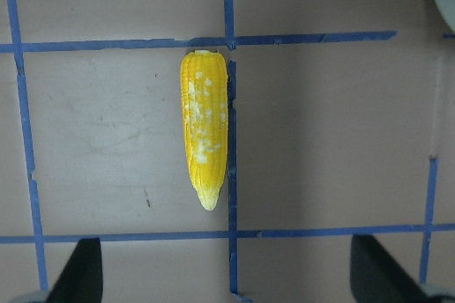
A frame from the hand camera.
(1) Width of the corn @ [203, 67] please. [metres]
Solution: Looks like 0.045 m.
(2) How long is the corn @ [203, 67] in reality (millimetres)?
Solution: Roughly 176 mm.
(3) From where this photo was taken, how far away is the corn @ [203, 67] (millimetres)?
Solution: I'd say 411 mm.
